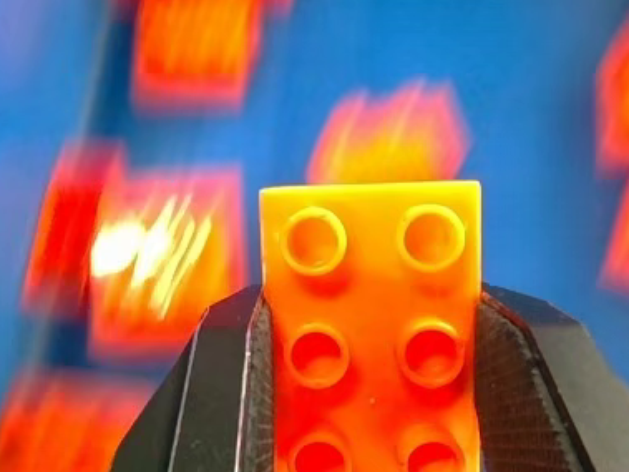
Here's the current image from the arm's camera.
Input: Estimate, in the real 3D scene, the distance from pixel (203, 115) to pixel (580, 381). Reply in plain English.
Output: 14cm or so.
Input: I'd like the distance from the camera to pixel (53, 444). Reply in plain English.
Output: Depth: 13cm.
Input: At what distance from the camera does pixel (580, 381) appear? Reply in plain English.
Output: The depth is 7cm.
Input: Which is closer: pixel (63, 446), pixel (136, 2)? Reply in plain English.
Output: Pixel (63, 446) is in front.
